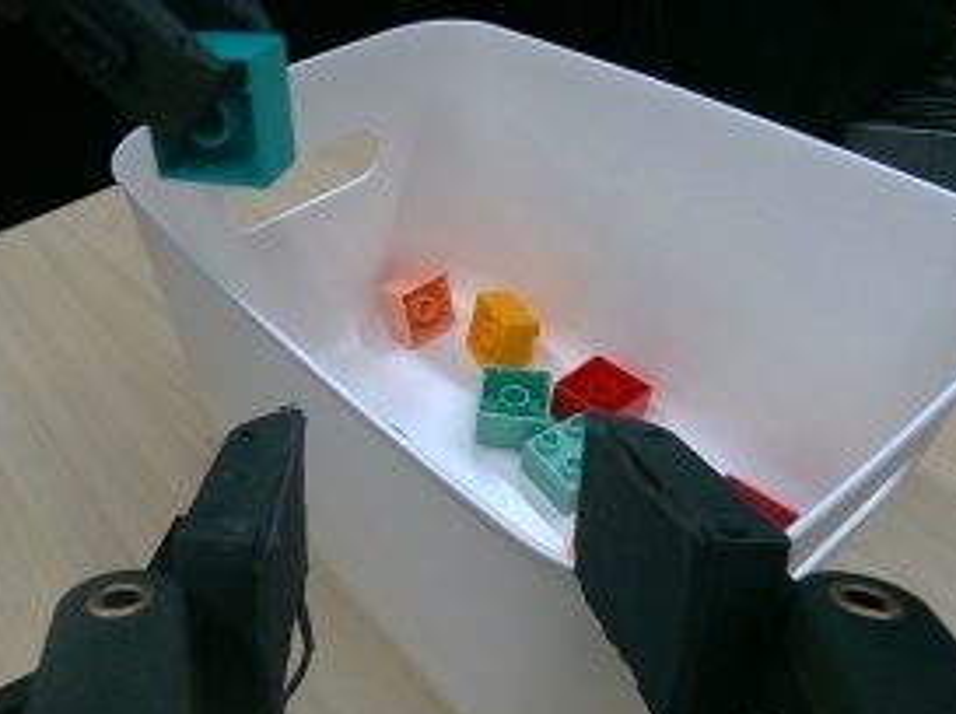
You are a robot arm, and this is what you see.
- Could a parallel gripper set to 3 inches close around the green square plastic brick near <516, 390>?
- Yep
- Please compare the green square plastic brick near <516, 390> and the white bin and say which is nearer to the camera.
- Pretty sure it's the white bin.
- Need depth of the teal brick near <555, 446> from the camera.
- Maybe 12.7 inches.
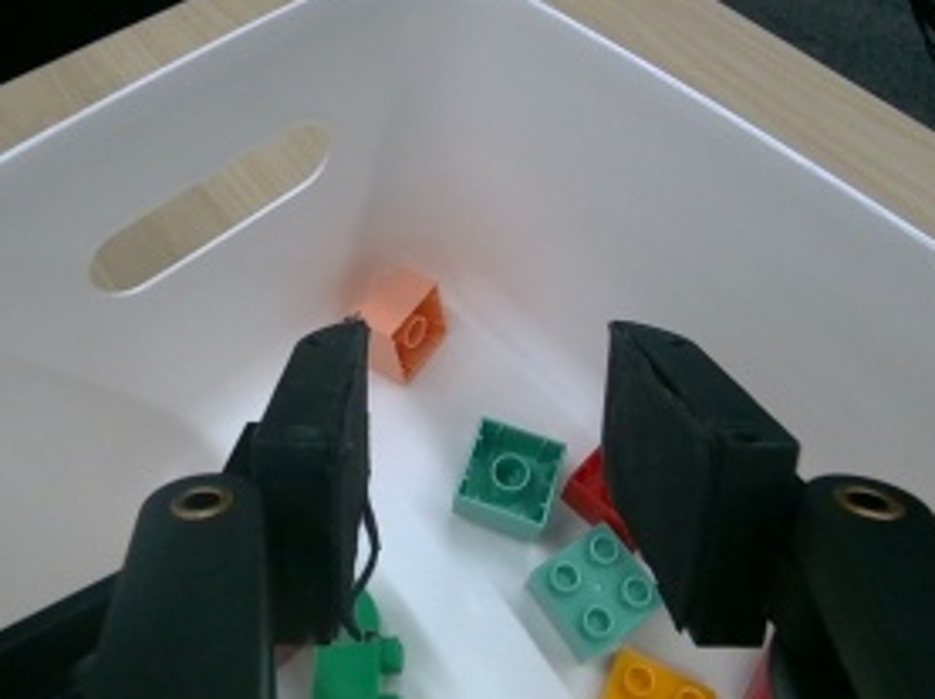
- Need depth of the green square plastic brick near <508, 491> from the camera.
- Maybe 9.9 inches.
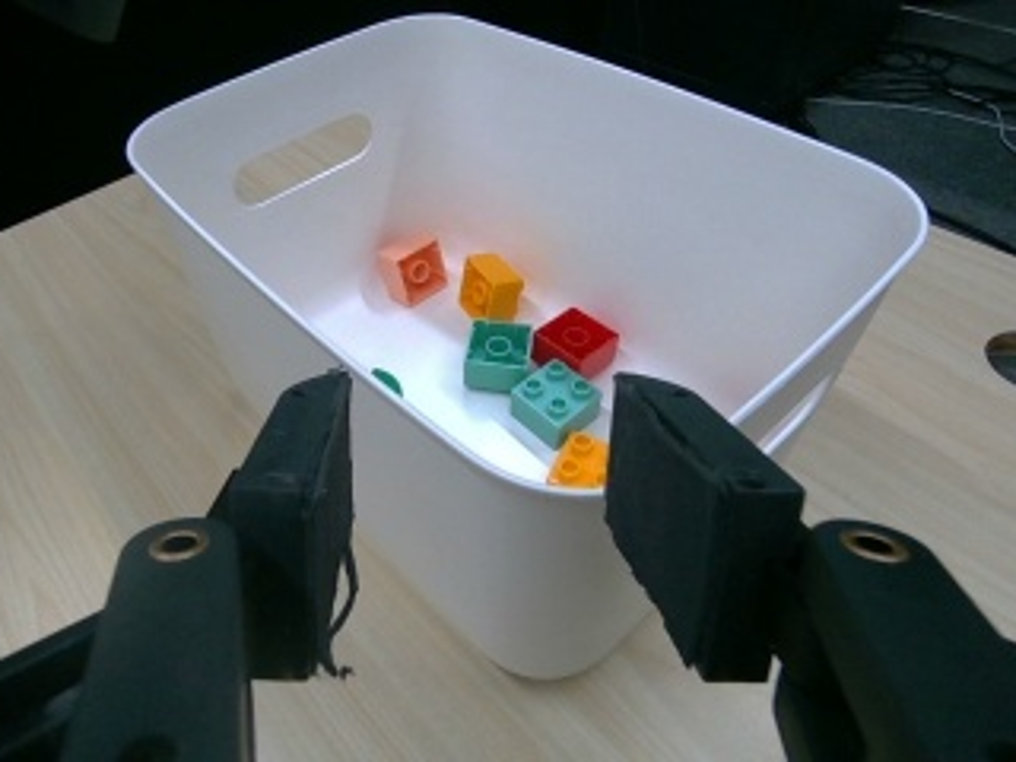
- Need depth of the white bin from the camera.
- Maybe 11.6 inches.
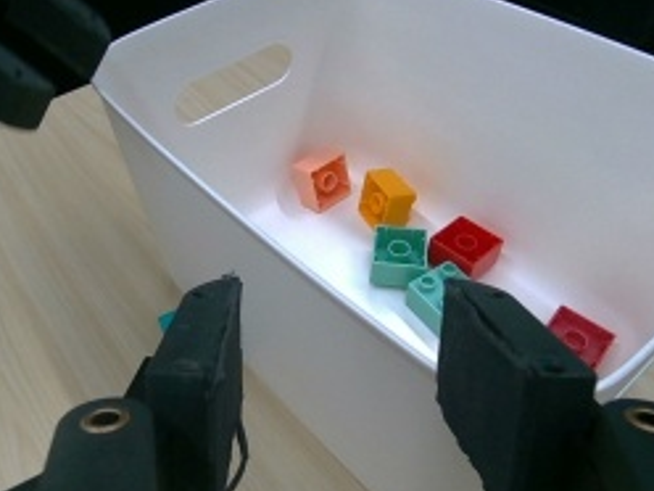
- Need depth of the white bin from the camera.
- Maybe 10.5 inches.
